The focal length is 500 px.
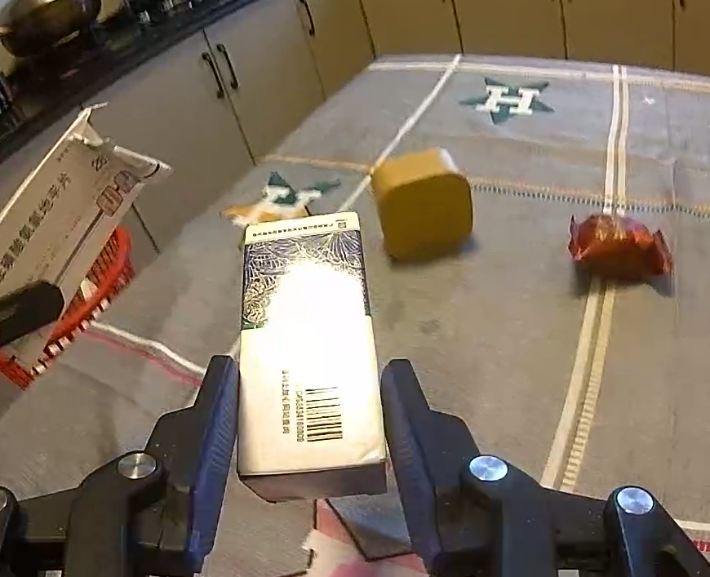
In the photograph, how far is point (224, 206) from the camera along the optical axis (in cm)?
45.0

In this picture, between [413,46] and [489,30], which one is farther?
[413,46]

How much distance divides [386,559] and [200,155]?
44.60 inches

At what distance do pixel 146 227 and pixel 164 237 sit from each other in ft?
0.199

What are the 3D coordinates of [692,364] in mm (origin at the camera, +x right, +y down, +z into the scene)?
(193, 47, 236)

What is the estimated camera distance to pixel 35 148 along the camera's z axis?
0.786 meters

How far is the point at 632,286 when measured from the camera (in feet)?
0.938

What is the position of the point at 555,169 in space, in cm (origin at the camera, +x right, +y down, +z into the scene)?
(17.0, -9.6, 38.8)

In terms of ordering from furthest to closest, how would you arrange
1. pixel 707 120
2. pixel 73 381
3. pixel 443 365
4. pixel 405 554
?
pixel 707 120 > pixel 73 381 > pixel 443 365 > pixel 405 554

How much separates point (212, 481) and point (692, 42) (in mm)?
1650

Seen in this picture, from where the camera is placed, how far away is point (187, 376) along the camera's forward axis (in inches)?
12.20

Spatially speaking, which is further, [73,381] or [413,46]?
[413,46]

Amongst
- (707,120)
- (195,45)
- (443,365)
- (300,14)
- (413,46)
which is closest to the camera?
(443,365)

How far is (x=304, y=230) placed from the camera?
13.9cm

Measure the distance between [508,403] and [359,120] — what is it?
0.369 metres

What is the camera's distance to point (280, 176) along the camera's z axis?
0.468 metres

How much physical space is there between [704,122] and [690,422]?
33.5 cm

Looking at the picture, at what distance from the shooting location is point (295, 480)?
106 millimetres

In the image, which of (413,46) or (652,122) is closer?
(652,122)

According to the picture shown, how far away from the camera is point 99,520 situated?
2.40 inches

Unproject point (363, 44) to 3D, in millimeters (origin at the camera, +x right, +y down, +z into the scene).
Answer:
(45, -879, 1662)

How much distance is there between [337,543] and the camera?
8.53 inches

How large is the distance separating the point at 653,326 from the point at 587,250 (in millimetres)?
63
